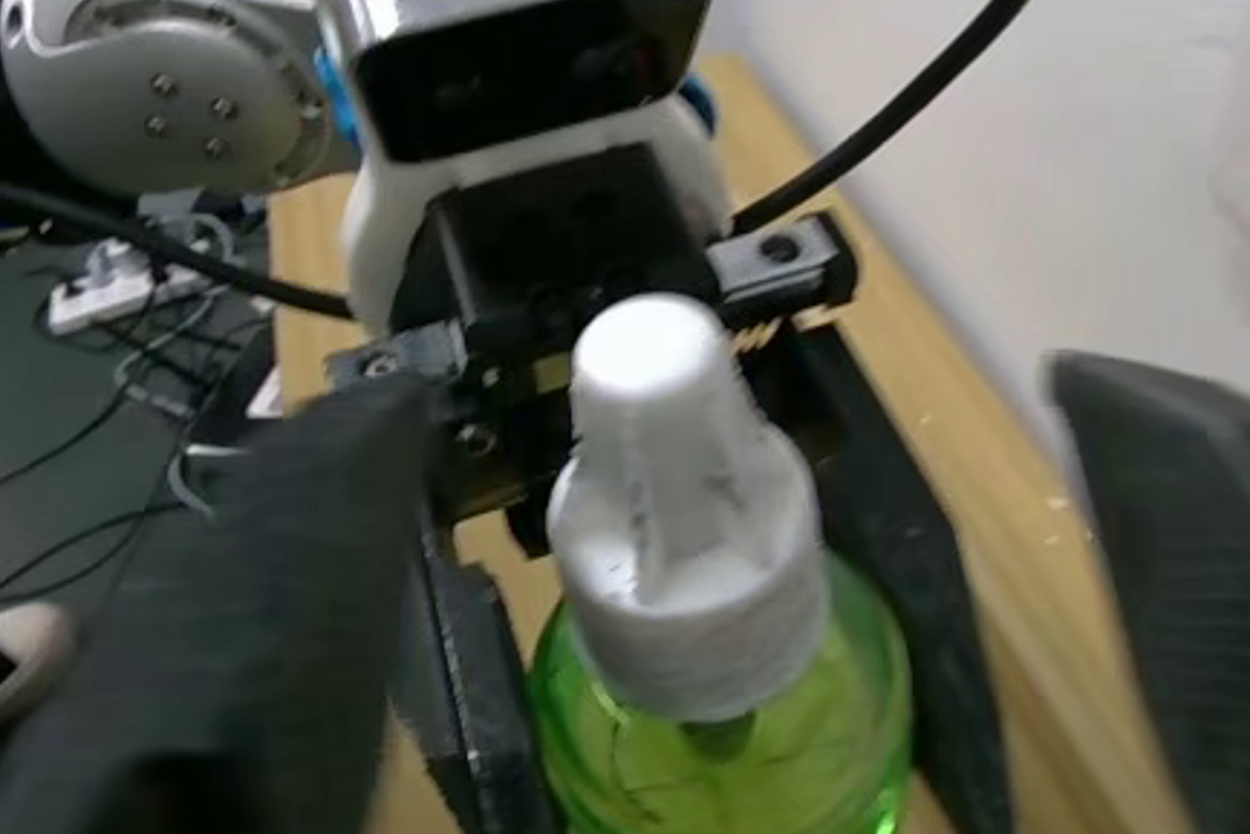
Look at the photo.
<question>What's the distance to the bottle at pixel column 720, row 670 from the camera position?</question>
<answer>It's roughly 10.8 cm from the lens.</answer>
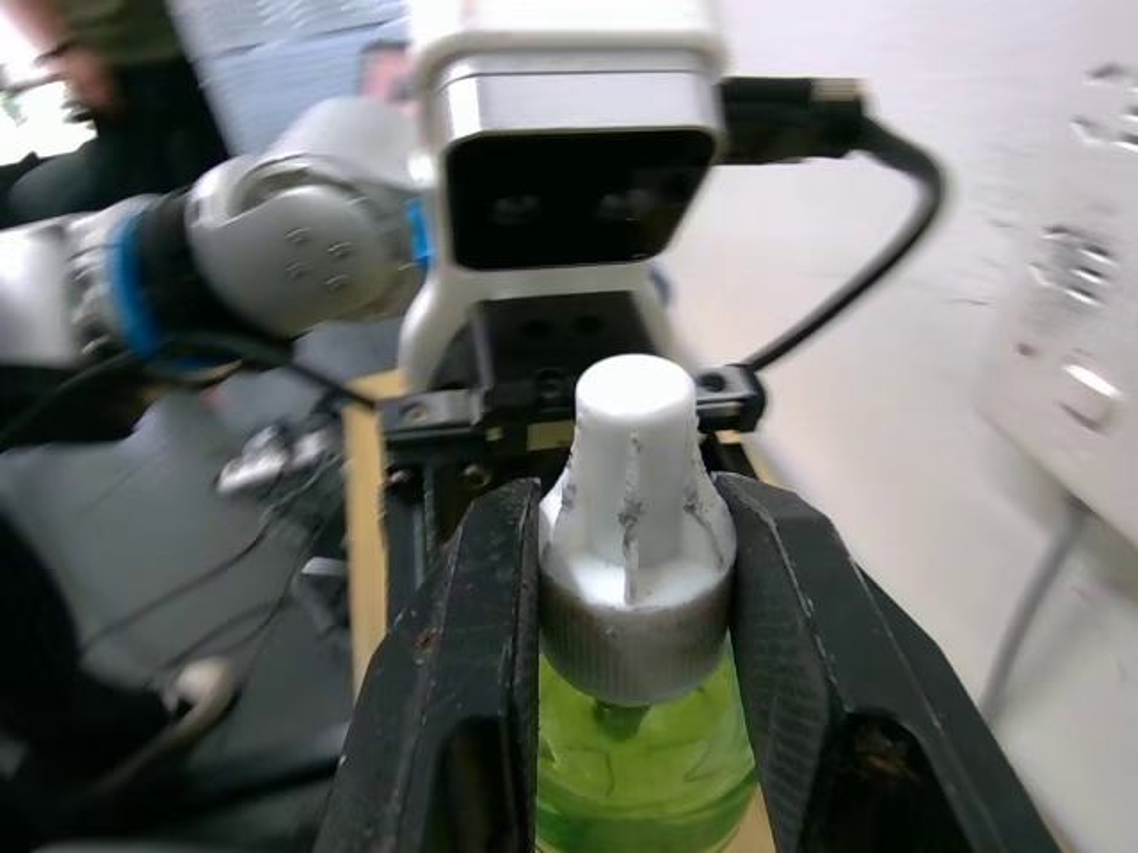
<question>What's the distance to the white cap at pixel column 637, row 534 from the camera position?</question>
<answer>It's roughly 7.9 cm from the lens.</answer>
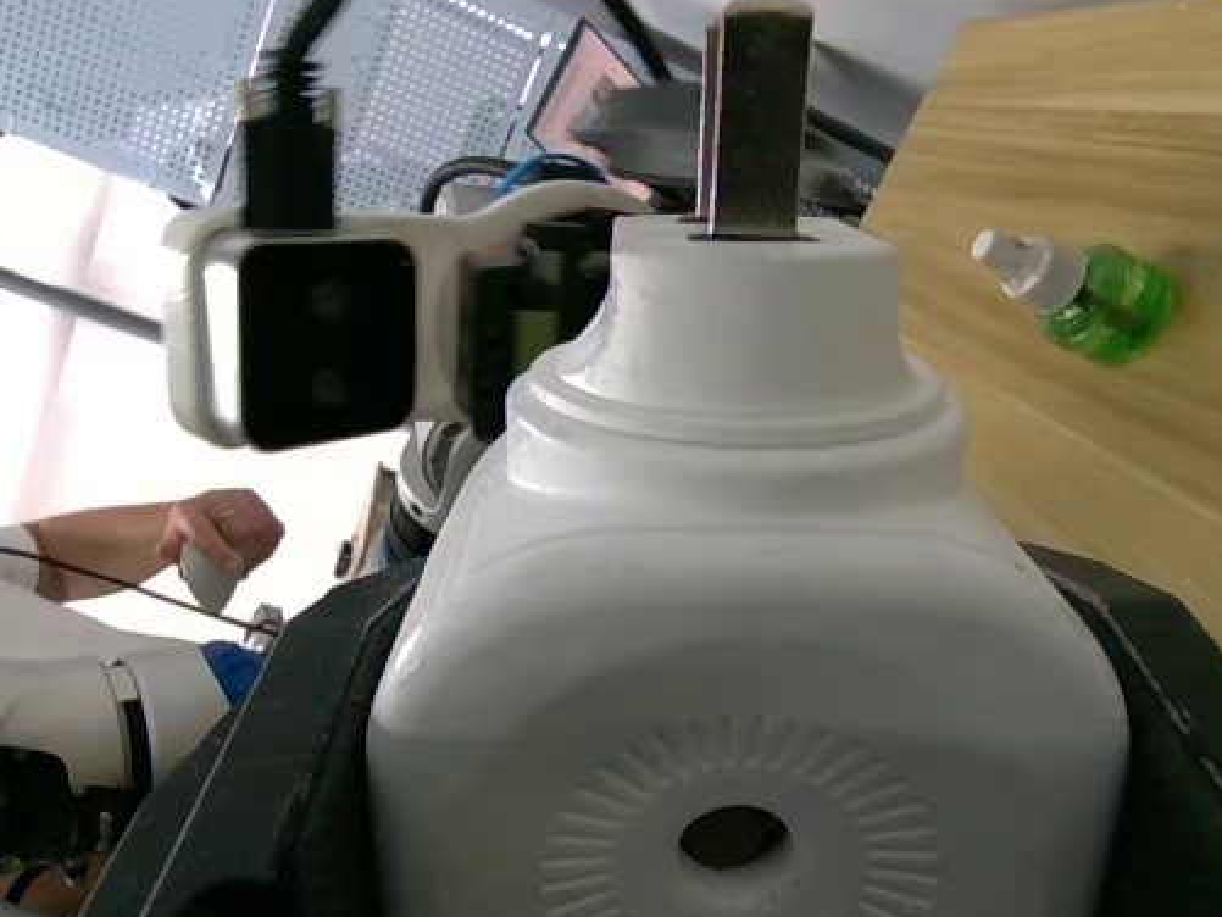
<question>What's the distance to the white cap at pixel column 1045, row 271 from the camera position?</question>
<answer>It's roughly 35.8 cm from the lens.</answer>
